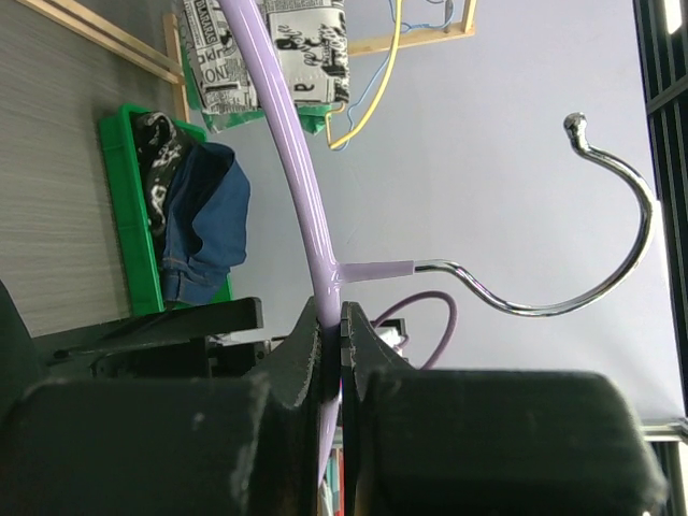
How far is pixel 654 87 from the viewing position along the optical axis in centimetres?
180.5

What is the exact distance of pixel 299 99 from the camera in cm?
64.9

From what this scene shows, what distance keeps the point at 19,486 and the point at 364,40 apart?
0.87 m

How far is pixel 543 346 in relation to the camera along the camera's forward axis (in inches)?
33.49

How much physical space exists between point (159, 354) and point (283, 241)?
64.7 cm

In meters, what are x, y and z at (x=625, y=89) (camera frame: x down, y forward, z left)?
(-0.324, 0.791, -0.531)

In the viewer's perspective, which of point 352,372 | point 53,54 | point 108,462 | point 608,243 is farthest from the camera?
point 608,243

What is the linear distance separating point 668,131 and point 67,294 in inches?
85.53

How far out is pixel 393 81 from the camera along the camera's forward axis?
880 millimetres

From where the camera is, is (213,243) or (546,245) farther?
(546,245)

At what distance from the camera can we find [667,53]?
5.582 ft

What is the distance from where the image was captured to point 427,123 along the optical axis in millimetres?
871

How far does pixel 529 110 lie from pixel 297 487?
915mm

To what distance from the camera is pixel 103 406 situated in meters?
0.03

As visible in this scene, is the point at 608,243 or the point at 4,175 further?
the point at 608,243

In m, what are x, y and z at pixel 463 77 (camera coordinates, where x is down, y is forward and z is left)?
(-0.370, 0.851, -0.241)

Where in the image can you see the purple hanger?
[288, 130]

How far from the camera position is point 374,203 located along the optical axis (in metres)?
0.91
